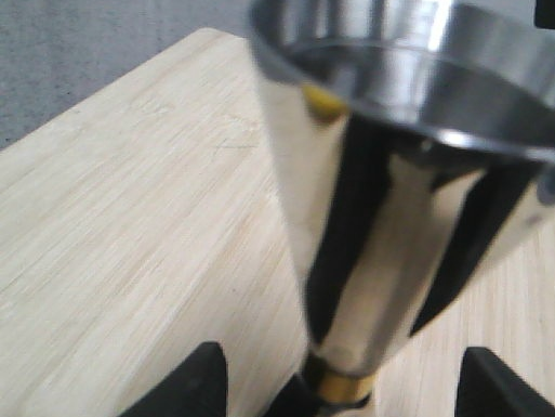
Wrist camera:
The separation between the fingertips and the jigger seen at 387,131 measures 3.1 in.
